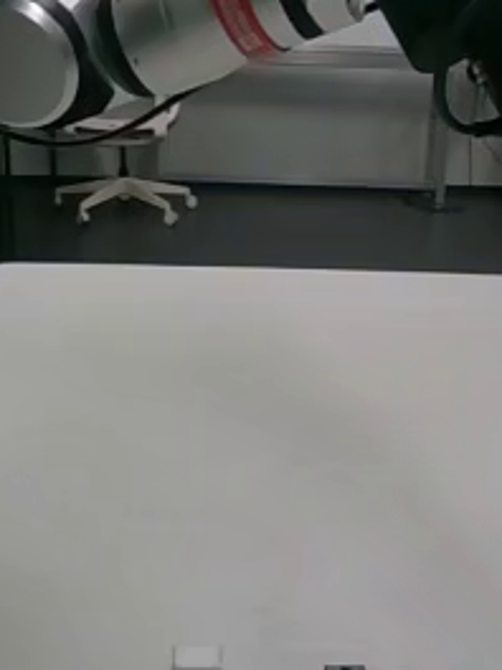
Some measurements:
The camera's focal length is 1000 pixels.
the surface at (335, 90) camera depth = 208.7 in
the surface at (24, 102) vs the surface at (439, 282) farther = The surface at (439, 282)
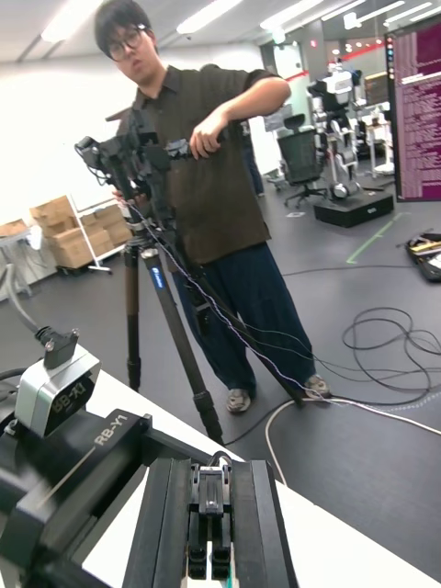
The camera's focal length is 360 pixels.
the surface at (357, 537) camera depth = 17.9 in
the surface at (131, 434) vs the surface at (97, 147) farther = The surface at (97, 147)
